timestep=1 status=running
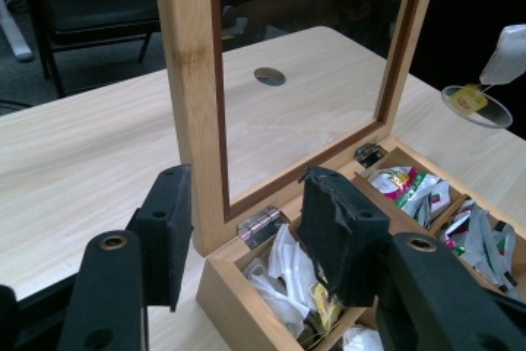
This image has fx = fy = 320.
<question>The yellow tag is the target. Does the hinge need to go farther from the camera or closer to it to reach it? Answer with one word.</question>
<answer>farther</answer>
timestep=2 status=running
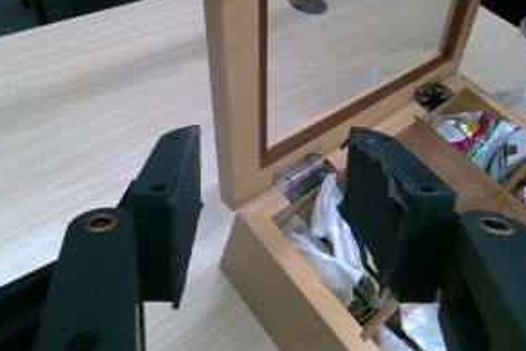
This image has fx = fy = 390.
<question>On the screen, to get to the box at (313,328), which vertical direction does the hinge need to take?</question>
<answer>down</answer>
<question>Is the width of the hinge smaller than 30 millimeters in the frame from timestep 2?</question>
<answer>yes</answer>
